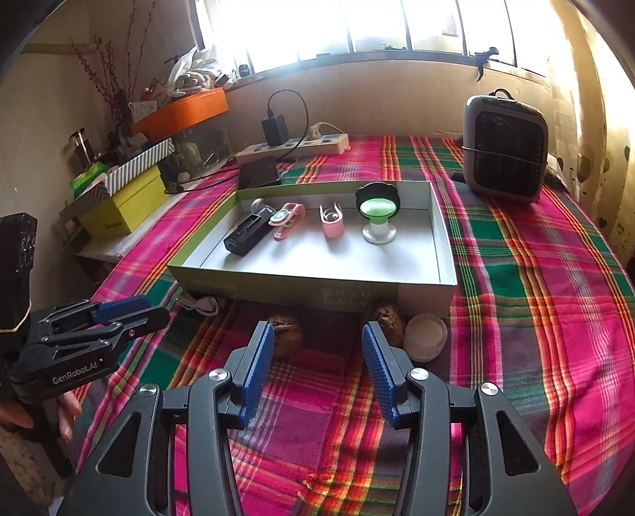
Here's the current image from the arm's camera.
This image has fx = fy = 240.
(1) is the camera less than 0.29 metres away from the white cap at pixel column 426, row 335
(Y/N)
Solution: Y
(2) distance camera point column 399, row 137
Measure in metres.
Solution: roughly 0.480 metres
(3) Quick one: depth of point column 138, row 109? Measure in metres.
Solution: roughly 0.422 metres
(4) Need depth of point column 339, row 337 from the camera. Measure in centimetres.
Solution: roughly 16.2 centimetres
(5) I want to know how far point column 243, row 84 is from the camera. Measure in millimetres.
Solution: roughly 525 millimetres
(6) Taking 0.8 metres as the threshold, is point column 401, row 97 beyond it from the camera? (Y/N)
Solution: N
